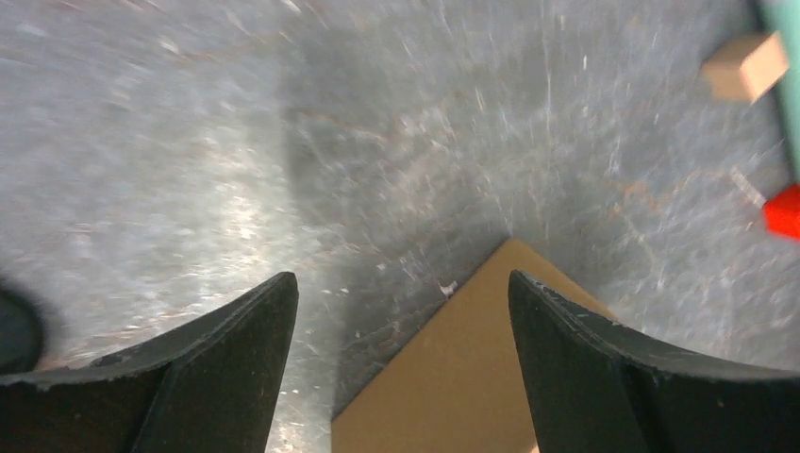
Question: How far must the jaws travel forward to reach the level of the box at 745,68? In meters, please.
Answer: 0.128 meters

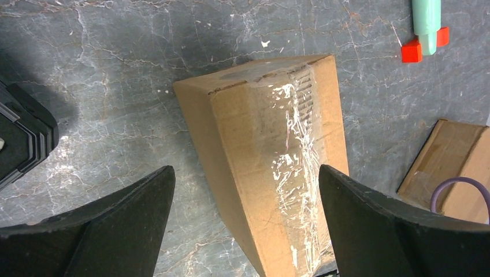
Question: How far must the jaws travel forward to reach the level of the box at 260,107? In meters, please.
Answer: 0.028 meters

